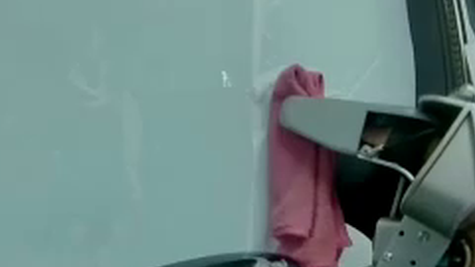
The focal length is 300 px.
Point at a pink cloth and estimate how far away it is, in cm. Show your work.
Location: (305, 214)
Opposite edges: (269, 201), (333, 188)
Size in the image = sqrt((333 - 269)**2 + (201 - 188)**2) = 65 px
Actual size ~ 4.8 cm
Depth = focal length * actual size / size in the image = 300 * 4.8 / 65 = 22.2 cm
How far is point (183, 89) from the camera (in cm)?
20.2
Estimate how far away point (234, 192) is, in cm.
22.6
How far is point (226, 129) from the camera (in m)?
0.223
